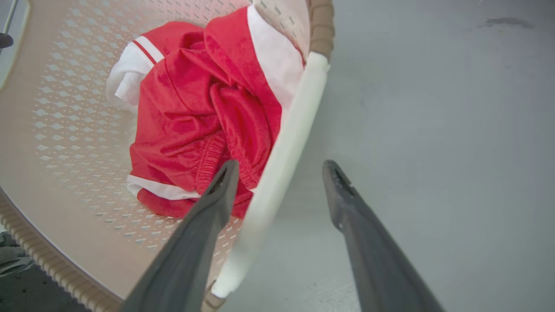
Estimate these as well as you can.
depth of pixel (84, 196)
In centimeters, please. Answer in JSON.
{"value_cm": 22.8}
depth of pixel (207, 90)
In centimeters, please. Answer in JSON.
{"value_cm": 21.2}
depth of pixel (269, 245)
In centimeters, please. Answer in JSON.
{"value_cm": 27.0}
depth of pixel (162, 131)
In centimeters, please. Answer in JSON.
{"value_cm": 23.2}
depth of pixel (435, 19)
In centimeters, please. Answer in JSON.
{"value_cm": 23.4}
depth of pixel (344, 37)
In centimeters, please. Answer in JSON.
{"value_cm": 26.0}
